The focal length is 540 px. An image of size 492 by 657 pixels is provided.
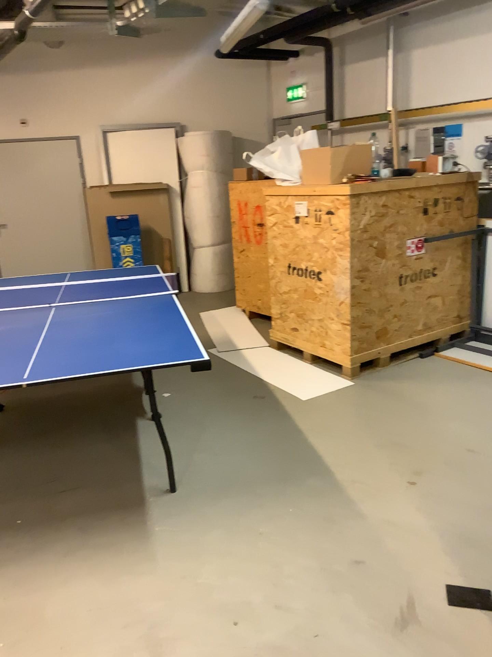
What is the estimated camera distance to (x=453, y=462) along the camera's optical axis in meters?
2.81

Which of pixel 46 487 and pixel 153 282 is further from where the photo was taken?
pixel 153 282

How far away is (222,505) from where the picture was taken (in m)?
2.57

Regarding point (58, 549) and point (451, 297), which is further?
point (451, 297)

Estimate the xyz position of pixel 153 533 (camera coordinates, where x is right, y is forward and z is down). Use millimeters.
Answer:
(-400, 2391, 933)

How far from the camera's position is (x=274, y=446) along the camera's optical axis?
3094mm

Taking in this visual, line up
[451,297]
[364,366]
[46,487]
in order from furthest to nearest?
[451,297] > [364,366] > [46,487]

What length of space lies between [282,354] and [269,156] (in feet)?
5.27

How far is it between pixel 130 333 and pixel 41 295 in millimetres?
1150

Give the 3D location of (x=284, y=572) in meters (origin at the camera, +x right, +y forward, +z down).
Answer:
(0.15, 2.12, 0.98)

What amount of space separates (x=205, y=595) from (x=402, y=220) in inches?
117

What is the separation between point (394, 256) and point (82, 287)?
2.26 metres

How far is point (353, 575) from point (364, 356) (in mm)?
2150

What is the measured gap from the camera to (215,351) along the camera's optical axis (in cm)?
471

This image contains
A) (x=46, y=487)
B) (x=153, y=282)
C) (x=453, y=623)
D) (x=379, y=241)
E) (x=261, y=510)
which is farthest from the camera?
(x=379, y=241)

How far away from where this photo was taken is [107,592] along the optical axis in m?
2.07

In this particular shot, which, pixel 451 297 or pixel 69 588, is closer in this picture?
pixel 69 588

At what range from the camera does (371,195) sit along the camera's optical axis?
379 centimetres

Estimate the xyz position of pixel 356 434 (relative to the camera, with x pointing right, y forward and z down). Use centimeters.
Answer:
(65, 318, 66)

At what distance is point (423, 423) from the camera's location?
325 centimetres

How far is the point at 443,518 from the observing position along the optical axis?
7.77ft

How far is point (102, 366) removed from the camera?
7.54ft

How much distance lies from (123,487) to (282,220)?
8.12 ft
